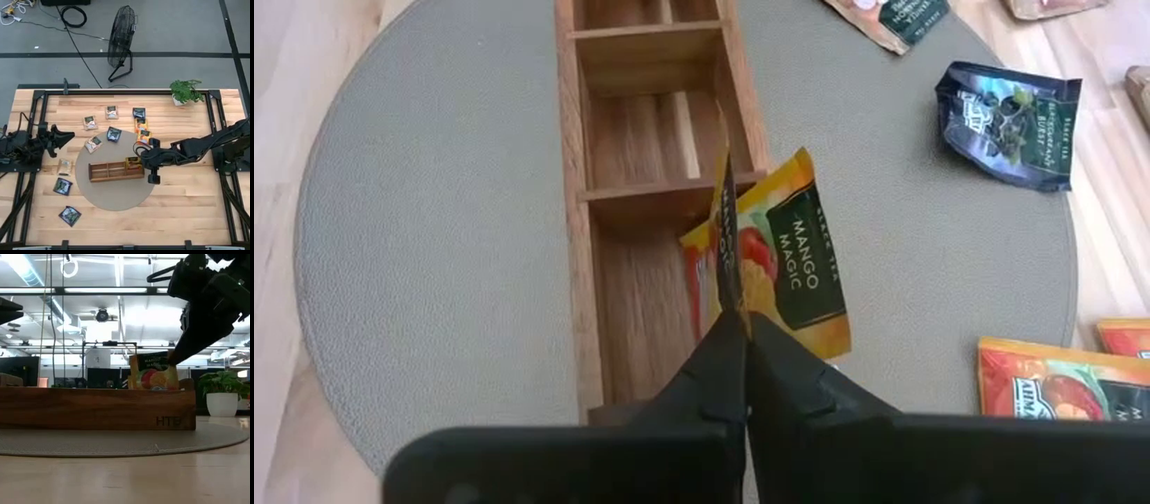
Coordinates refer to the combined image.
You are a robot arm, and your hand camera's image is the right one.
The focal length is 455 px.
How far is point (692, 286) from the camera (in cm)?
19.8
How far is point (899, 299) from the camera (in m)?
0.210
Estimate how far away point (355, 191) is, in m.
0.212
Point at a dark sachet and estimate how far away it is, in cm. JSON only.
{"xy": [1010, 126], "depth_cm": 23.7}
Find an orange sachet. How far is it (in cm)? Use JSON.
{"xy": [793, 262], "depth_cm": 13.8}
